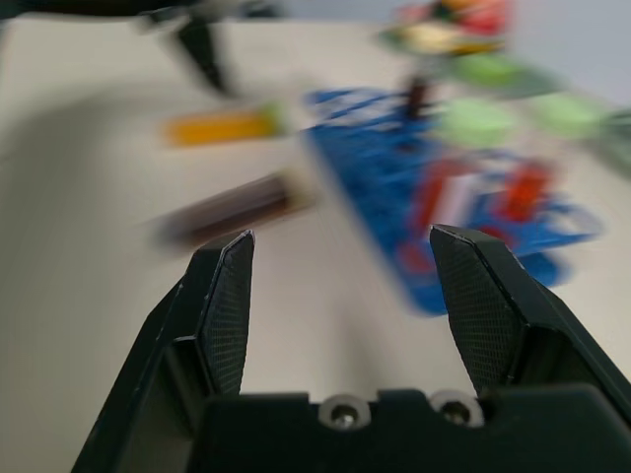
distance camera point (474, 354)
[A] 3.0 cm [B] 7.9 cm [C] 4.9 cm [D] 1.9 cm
B
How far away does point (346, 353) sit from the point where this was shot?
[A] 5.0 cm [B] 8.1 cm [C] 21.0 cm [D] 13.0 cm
C
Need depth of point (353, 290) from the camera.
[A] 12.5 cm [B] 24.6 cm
B
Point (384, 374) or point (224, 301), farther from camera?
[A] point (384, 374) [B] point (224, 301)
A
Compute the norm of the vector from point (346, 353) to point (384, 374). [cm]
2.2 cm.
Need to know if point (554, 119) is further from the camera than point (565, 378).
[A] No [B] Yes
B
